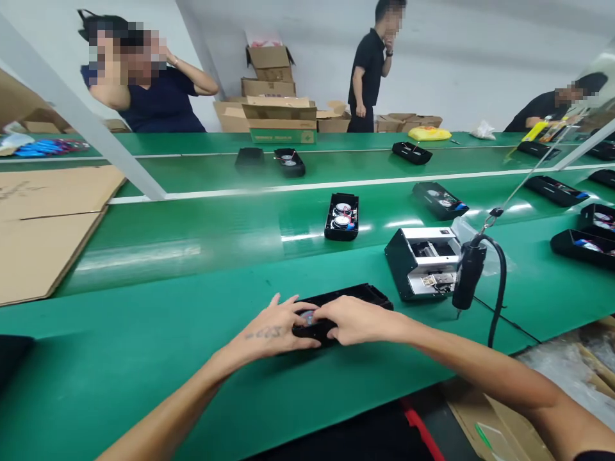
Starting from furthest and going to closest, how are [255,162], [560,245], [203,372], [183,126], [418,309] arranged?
[183,126]
[255,162]
[560,245]
[418,309]
[203,372]

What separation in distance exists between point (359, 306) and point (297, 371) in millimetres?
212

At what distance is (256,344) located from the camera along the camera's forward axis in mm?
291

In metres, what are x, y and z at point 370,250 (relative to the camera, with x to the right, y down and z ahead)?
(0.184, 0.079, 0.566)

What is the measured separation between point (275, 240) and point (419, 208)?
2.065 ft

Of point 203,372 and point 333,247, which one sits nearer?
point 203,372

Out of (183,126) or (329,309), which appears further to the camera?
(183,126)

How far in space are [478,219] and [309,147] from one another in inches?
39.14

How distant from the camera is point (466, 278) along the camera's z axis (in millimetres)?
325

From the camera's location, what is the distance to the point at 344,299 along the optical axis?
0.318 m

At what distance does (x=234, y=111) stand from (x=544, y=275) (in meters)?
1.573

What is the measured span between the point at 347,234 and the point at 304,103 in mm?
1145

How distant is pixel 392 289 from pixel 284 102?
1279mm

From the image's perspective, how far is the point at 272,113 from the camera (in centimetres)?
101.8

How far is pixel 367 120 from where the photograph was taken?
5.887 ft

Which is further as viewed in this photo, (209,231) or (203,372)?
(209,231)

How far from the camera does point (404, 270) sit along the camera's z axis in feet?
1.377

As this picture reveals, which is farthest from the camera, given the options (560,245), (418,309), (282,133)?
(282,133)

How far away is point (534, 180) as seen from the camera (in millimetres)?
794

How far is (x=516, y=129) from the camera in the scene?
5.588ft

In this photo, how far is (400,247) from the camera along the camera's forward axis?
1.430 ft

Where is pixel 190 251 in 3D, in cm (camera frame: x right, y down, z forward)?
(-30.2, 7.3, 59.9)

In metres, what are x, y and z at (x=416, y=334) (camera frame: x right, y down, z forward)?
(0.144, 0.183, 0.246)
